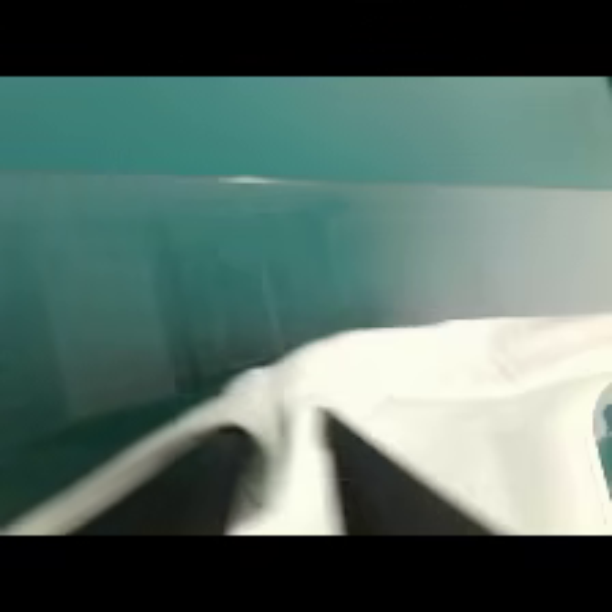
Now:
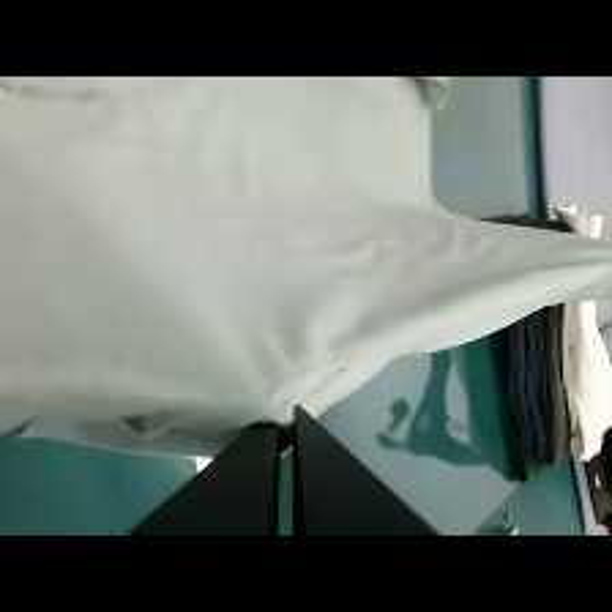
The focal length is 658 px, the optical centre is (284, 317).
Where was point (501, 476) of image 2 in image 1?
out of view
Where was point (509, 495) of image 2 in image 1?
out of view
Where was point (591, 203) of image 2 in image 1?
out of view
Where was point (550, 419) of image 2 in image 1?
out of view
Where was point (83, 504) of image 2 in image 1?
out of view
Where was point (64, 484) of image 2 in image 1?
out of view
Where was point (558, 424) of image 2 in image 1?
out of view
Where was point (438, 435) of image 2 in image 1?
out of view
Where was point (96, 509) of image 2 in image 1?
out of view
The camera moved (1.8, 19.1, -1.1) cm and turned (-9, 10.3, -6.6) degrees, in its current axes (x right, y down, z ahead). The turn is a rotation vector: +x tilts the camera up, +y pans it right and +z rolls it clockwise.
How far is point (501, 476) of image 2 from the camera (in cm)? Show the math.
Same point in image 1: out of view, so can't triangulate
Depth by eye ~ 88.9 cm
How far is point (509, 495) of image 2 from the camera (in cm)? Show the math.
Same point in image 1: out of view, so can't triangulate
Depth by eye ~ 90.3 cm
